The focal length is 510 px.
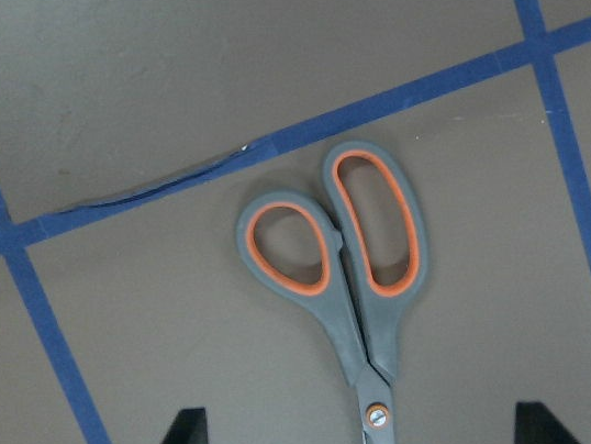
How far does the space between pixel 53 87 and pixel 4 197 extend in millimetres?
50

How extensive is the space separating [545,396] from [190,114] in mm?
203

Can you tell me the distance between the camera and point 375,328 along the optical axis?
0.703 feet

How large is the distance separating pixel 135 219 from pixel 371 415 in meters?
0.133

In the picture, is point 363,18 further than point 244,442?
No

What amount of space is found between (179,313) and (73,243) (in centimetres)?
5.3

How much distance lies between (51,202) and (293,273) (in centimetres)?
10.5

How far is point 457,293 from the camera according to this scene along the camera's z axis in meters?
0.224

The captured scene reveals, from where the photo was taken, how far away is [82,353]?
22.5cm

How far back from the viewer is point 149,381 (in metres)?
0.227

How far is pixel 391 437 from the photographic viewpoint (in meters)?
0.224

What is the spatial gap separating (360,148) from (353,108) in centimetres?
1.8

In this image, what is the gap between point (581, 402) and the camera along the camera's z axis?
23.0 centimetres

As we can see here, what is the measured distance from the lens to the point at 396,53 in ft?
0.694

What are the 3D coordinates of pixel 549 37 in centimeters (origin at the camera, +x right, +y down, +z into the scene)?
(10.7, -7.8, 21.1)

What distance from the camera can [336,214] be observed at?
21.5 cm

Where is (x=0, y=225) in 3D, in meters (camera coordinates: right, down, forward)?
(-0.123, 0.002, 0.218)

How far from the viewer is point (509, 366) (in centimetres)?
22.8

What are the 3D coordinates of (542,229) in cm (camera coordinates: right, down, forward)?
(10.9, 0.3, 22.1)
